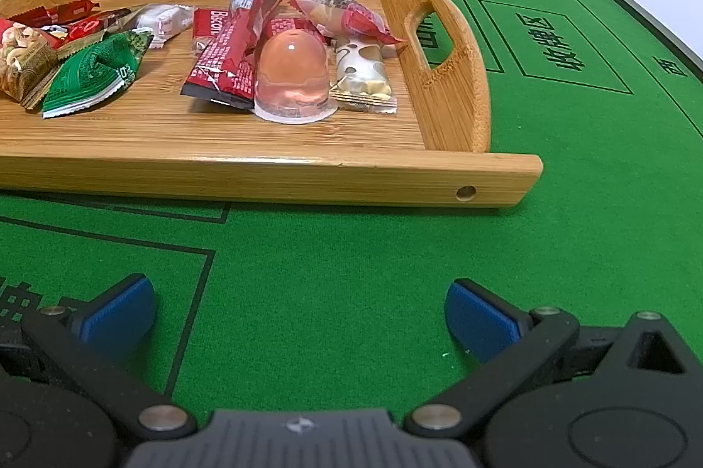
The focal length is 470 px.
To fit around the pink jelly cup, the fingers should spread 1.4 in.
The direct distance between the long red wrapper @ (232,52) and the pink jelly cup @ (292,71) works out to 1.6 in.
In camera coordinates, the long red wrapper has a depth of 9.5 in.
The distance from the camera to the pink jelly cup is 8.7 in.
